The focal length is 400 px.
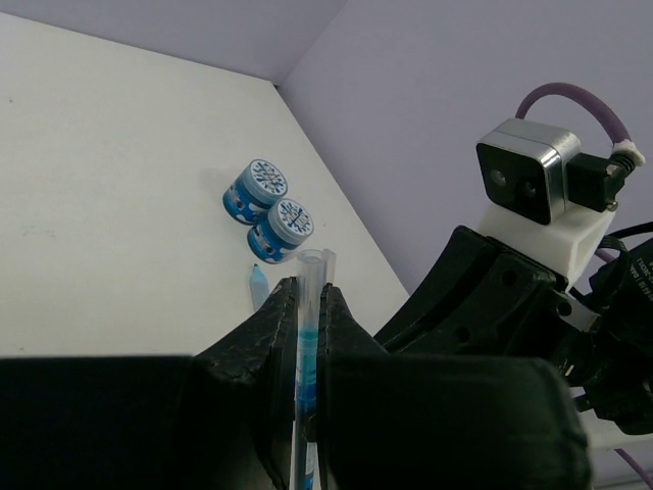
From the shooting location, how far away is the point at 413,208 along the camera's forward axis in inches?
31.12

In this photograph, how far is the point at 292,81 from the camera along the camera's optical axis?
89.9cm

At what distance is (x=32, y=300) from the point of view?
1.098 feet

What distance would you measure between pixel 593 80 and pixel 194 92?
2.048 ft

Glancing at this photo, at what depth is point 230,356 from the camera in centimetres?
8.0

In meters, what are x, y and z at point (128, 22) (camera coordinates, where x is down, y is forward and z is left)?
(-0.326, 0.572, 0.287)

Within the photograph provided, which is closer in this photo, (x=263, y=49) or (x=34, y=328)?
(x=34, y=328)

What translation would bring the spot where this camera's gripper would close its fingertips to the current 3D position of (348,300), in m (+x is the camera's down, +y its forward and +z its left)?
(0.066, 0.487, -0.041)

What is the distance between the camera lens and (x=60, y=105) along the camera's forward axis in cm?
46.1

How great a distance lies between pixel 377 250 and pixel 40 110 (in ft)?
1.854

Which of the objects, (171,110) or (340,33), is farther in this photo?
(340,33)

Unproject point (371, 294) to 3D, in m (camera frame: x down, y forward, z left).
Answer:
(0.079, 0.692, -0.078)

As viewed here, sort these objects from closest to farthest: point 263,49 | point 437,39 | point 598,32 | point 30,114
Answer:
point 30,114
point 598,32
point 437,39
point 263,49

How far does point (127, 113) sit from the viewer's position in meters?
0.527

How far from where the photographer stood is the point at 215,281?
0.478m

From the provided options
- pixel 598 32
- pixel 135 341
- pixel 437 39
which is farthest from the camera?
pixel 437 39

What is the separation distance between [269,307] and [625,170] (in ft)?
0.532

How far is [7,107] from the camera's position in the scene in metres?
0.415

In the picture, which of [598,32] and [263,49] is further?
[263,49]

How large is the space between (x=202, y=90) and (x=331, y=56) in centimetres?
30.2

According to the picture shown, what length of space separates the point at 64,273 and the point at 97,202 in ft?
0.310

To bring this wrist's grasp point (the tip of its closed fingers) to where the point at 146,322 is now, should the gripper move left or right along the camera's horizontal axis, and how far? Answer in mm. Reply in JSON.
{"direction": "left", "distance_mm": 171}

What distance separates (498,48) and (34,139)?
67.9 cm

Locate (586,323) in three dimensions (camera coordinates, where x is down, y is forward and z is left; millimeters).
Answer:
(32, 168, -110)

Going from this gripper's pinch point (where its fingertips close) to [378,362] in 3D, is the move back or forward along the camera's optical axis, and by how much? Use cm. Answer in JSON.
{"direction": "back", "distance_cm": 11.5}

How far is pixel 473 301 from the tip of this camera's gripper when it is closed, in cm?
8.4

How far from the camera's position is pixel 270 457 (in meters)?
0.068
